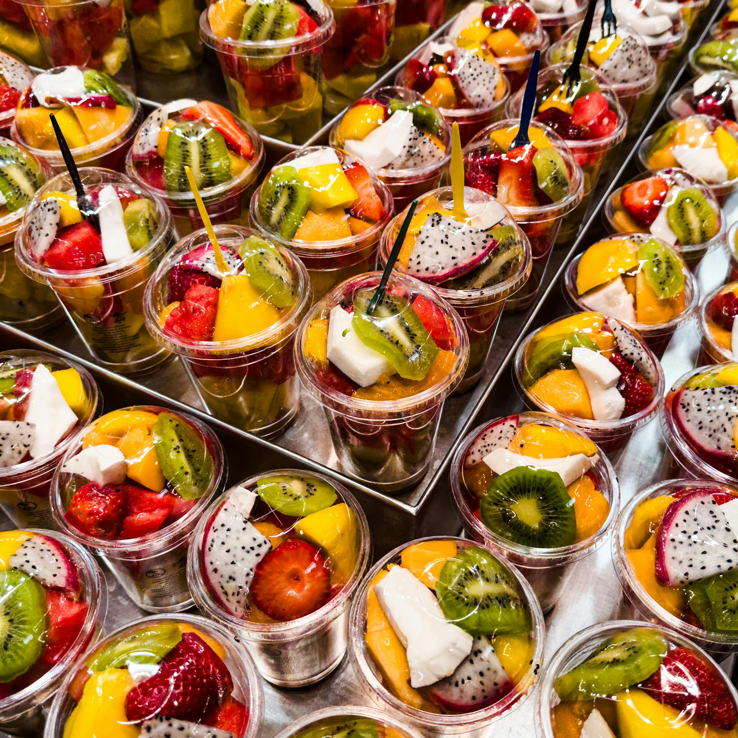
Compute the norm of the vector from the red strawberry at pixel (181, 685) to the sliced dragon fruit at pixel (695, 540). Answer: Around 26.1 centimetres.
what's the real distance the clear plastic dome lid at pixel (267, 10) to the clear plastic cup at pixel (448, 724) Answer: Around 48.5 centimetres.
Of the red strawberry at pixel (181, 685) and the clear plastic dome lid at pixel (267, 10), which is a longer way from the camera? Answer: The clear plastic dome lid.
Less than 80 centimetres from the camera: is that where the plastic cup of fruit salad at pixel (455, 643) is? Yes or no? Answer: Yes.
